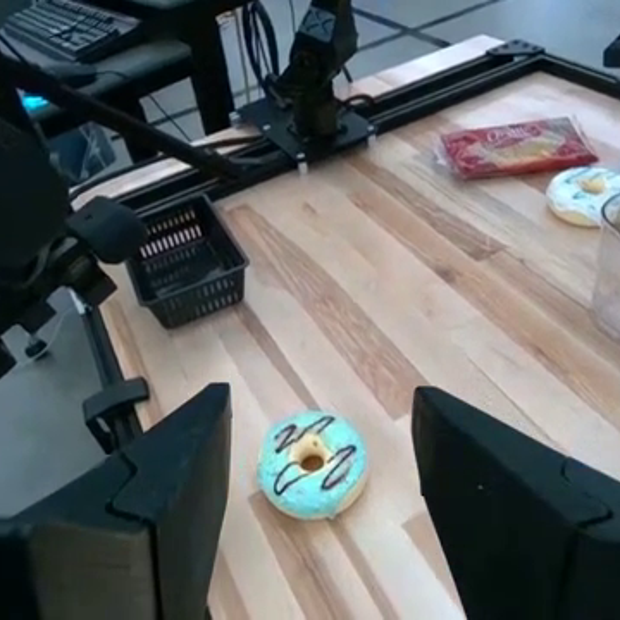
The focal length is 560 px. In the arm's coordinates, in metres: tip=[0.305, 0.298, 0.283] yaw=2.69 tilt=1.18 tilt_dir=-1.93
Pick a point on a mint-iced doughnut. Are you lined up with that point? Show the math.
Mint-iced doughnut: pixel (314, 448)
Going straight down, the gripper lands: below the picture
Error right in the picture ≈ -0.036 m
Error up in the picture ≈ 0.166 m
Picture right, in the arm's axes = (cos(yaw), sin(yaw)) = (cos(2.69), sin(2.69)) = (-0.900, 0.436)
Picture up, in the arm's axes = (-sin(yaw), cos(yaw)) = (-0.436, -0.900)
Move = error right × picture right + error up × picture up = -0.036 × (-0.900, 0.436) + 0.166 × (-0.436, -0.900) = (-0.040, -0.165) m
Target = tip + move = (0.305, 0.298) + (-0.040, -0.165) = (0.265, 0.133) m
Length of the move = √((-0.040)² + (-0.165)²) = 0.170 m
Lined up (within 0.02 m)? 0.170 ≥ 0.02, so no
